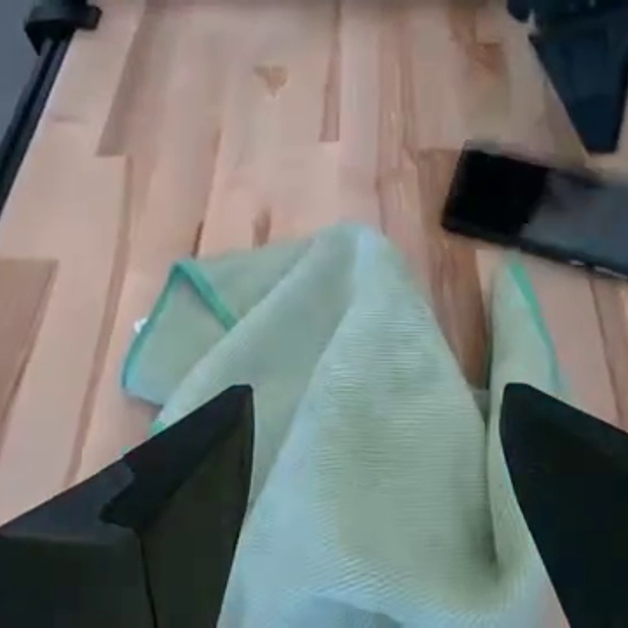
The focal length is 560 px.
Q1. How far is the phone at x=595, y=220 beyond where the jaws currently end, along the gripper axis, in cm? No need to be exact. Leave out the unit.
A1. 27

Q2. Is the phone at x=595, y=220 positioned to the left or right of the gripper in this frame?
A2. right

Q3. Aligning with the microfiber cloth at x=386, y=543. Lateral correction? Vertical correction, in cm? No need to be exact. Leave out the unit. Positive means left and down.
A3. [-1, +11]

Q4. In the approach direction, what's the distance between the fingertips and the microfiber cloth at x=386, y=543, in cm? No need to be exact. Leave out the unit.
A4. 8

